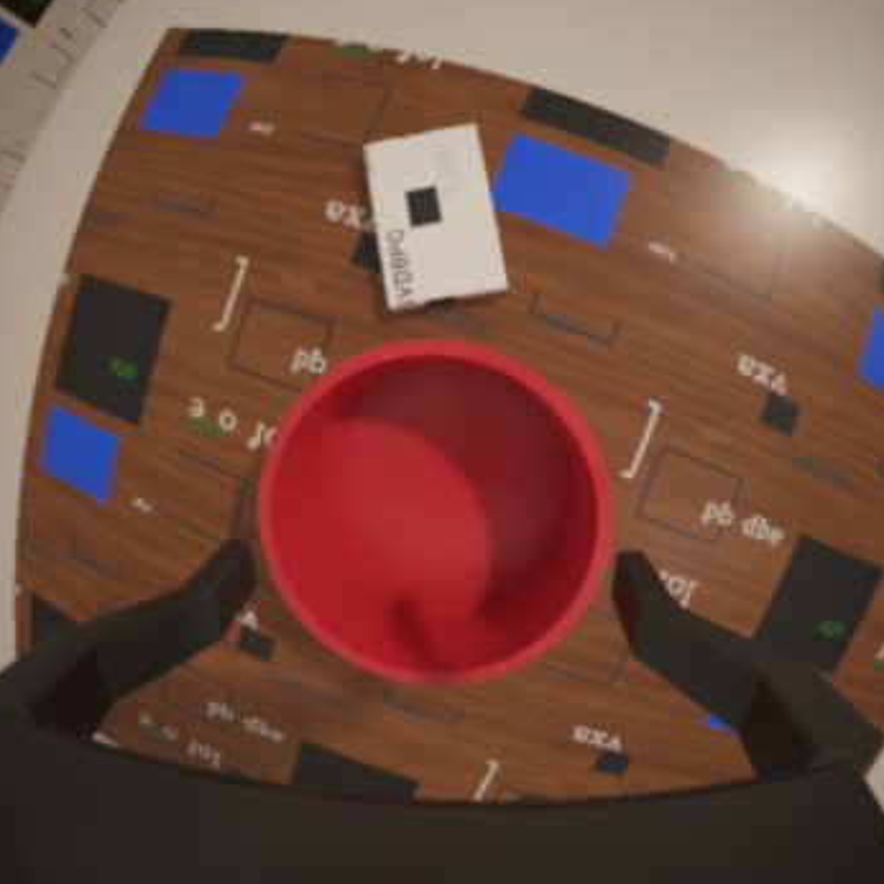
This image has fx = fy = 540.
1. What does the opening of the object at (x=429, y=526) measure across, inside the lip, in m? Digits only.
0.102
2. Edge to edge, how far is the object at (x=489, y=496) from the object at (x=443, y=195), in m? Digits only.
0.017
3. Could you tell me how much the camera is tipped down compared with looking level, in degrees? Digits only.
82
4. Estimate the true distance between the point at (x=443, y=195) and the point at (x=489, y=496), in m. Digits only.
0.116
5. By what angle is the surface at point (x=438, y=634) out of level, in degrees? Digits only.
90
